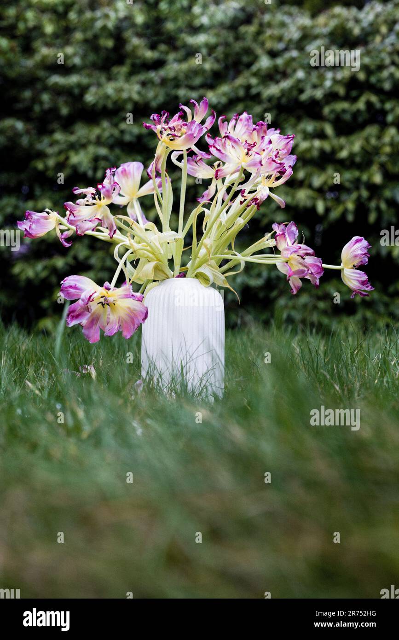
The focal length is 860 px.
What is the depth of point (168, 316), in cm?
126.6
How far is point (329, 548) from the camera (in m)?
0.854
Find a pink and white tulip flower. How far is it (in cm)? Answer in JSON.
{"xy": [103, 308], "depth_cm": 119.4}
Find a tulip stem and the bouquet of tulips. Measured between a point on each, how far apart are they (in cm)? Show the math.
Tulip stem: pixel (183, 192), depth: about 134.6 cm
Bouquet of tulips: pixel (215, 213), depth: about 131.4 cm
Difference across the image: about 6.2 cm
Depth difference = 134.6 - 131.4 = 3.2 cm
Distance = sqrt(difference across the image^2 + depth difference^2) = sqrt(6.2^2 + 3.2^2) = 7.0 cm
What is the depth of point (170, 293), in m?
1.272
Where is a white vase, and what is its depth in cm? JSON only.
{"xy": [185, 338], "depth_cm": 126.3}
